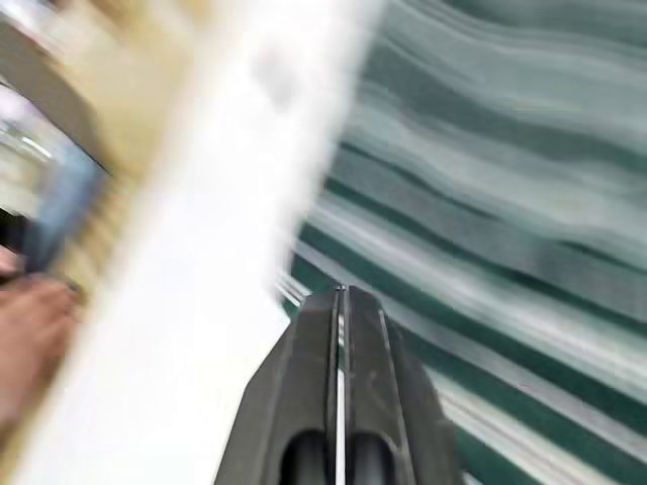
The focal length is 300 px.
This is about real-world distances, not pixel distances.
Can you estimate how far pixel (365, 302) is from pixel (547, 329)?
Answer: ~7.6 cm
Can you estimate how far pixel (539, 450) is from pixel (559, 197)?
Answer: ~9.1 cm
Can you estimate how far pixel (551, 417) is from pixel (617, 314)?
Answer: ~4.1 cm
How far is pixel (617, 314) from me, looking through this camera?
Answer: 10.2 cm from the camera.
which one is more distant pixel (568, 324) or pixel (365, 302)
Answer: Pixel (568, 324), I'd say.
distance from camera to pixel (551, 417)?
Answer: I'd estimate 10.5 cm.
